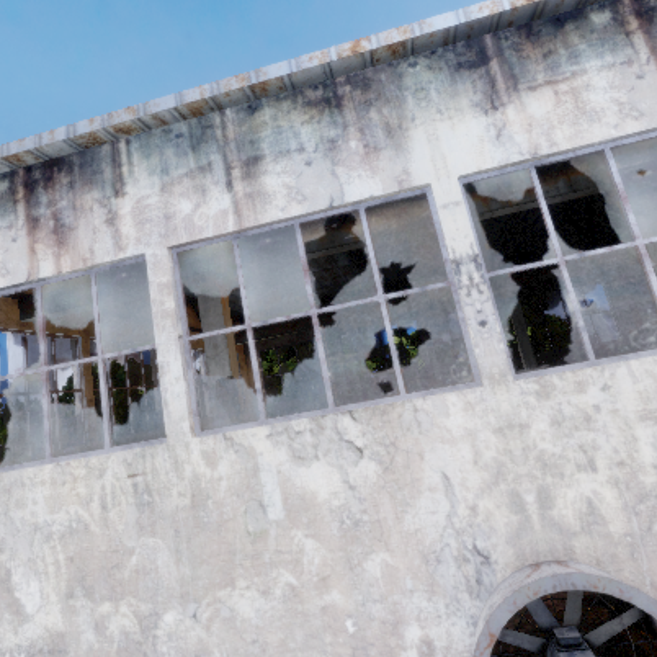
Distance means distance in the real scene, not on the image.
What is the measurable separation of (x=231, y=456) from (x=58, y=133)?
5272mm

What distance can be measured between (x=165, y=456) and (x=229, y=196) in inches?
142

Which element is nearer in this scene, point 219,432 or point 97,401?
point 219,432

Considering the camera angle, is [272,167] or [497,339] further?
[272,167]

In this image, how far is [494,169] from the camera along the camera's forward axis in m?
6.74

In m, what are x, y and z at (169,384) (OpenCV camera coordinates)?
(-2.17, 0.73, 7.10)

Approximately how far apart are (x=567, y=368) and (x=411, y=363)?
77.0 feet

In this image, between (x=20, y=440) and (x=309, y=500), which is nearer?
(x=309, y=500)

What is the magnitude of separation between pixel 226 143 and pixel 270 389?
2702cm

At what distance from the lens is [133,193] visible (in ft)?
24.3

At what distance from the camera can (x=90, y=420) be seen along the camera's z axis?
41.9ft

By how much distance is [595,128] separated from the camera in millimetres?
6496

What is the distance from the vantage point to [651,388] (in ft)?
20.4

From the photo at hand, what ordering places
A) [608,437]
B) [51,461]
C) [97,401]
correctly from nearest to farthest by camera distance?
[608,437], [51,461], [97,401]

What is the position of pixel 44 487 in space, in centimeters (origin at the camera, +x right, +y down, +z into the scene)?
(-388, 213, 726)

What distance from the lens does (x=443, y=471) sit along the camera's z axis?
256 inches

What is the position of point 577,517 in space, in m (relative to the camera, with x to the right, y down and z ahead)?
(2.71, 2.01, 6.26)

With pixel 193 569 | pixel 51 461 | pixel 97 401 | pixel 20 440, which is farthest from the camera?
pixel 97 401

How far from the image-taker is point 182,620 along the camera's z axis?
6841mm

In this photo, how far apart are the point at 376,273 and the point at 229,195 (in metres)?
2.35

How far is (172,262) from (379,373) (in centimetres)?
2258

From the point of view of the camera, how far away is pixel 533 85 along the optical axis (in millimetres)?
6644

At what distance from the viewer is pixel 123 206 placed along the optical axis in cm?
742
